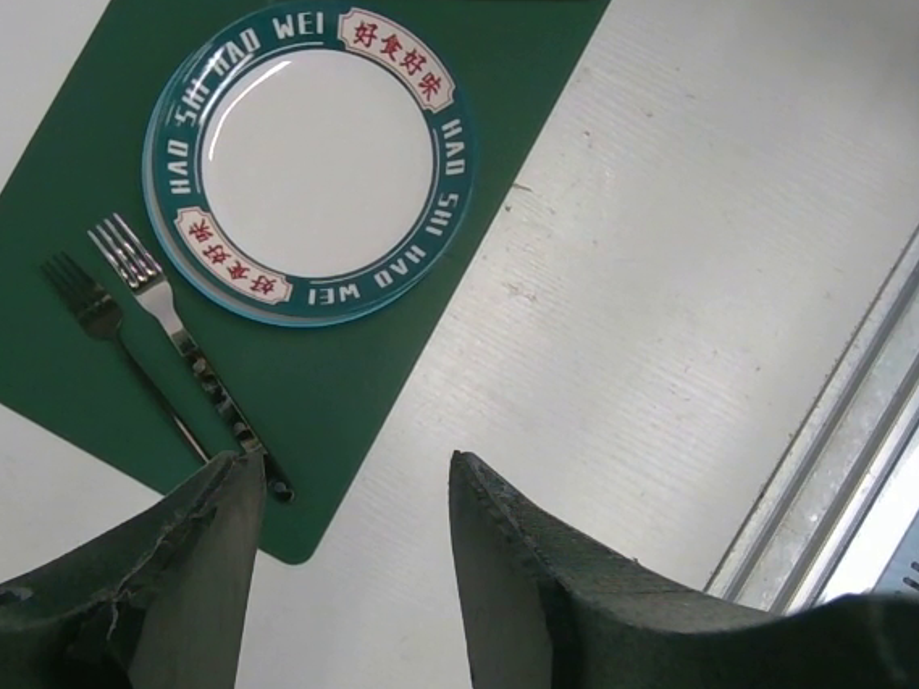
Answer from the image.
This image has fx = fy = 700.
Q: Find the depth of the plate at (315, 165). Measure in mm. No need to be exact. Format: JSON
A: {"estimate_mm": 446}
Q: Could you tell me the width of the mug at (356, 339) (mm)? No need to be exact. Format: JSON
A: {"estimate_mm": null}
